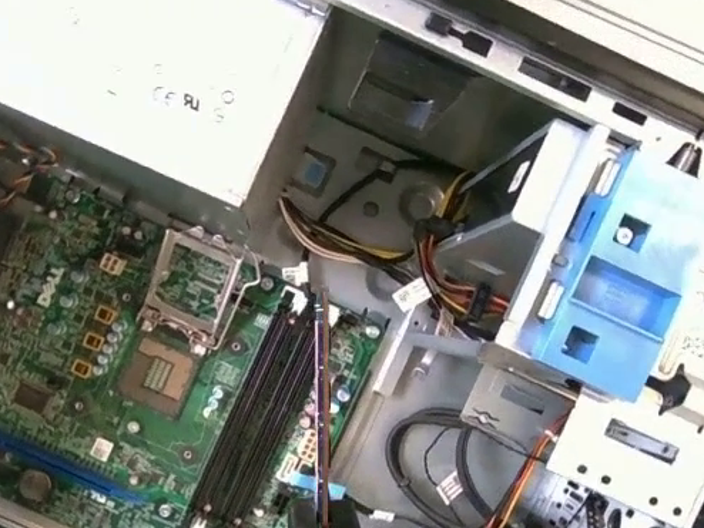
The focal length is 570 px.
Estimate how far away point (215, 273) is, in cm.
35.0
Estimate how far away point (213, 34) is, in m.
0.20
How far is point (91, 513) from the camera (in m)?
0.36
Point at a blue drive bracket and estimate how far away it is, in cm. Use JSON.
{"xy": [626, 262], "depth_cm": 19.7}
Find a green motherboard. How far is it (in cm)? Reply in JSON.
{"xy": [84, 390], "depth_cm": 35.4}
